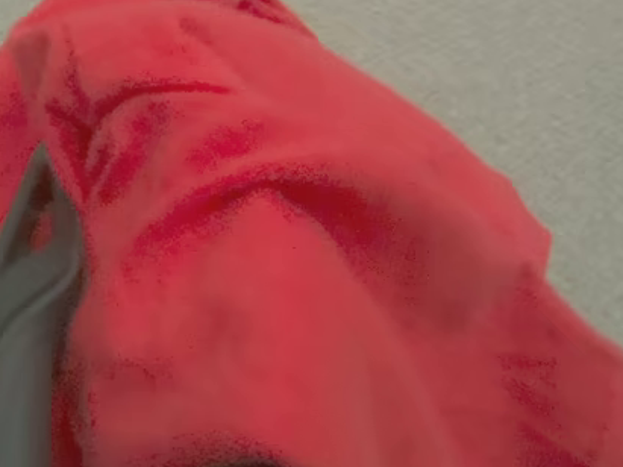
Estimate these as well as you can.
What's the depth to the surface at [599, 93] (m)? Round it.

0.34m from the camera.

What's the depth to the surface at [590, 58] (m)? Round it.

0.36m from the camera.

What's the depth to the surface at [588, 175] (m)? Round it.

0.29m from the camera.

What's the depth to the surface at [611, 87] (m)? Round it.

0.34m from the camera.

